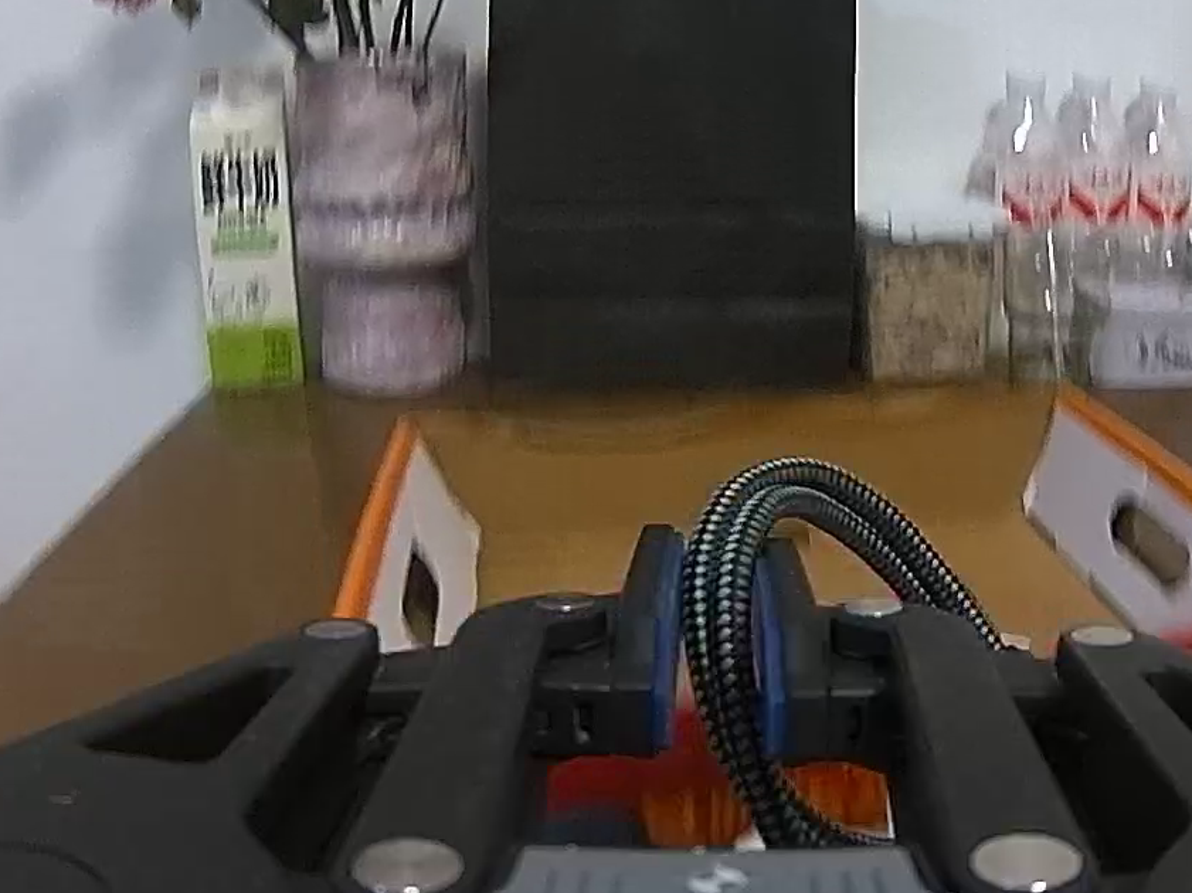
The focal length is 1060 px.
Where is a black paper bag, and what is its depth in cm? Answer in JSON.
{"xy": [673, 158], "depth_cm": 72.2}
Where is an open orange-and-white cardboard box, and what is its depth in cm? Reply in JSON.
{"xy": [1155, 526], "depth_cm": 41.9}
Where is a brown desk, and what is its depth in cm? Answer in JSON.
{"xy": [163, 554], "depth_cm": 48.4}
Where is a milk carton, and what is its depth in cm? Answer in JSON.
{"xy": [248, 228], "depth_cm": 72.1}
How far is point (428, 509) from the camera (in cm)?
45.1
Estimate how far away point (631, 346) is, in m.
0.741
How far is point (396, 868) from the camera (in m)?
0.058
